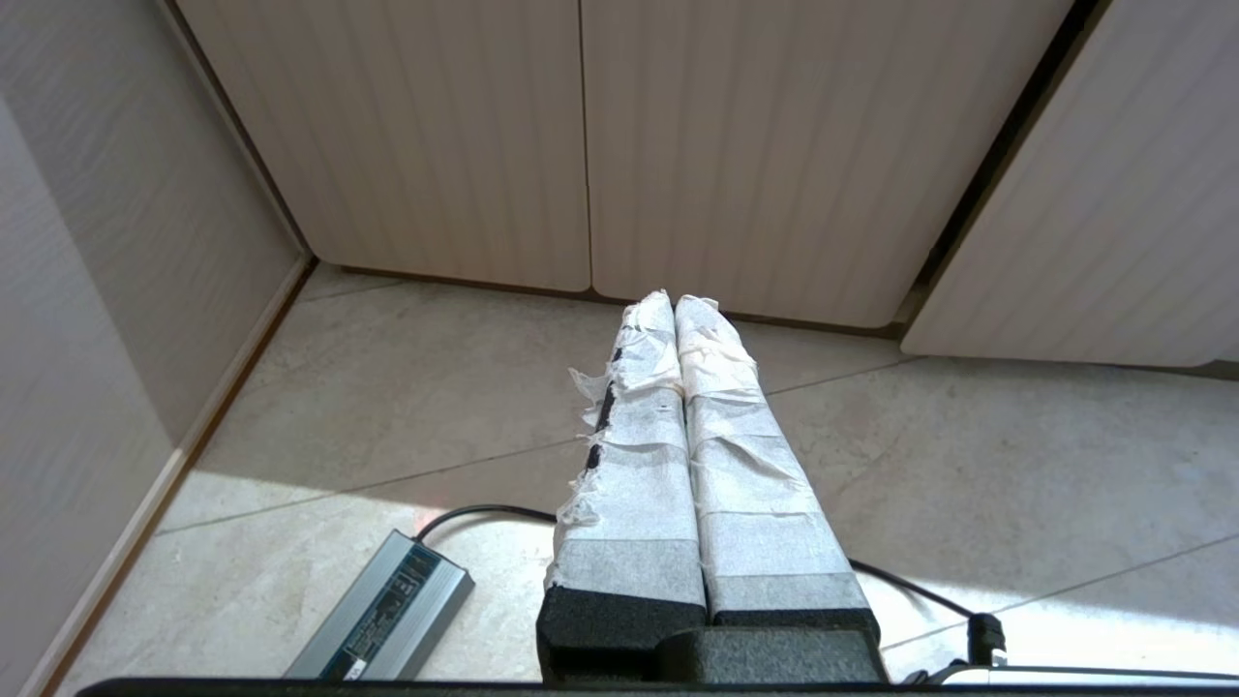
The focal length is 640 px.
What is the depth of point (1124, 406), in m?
0.890
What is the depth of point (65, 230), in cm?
63.4
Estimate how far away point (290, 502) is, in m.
0.803
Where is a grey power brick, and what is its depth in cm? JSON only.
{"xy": [381, 619], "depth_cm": 66.7}
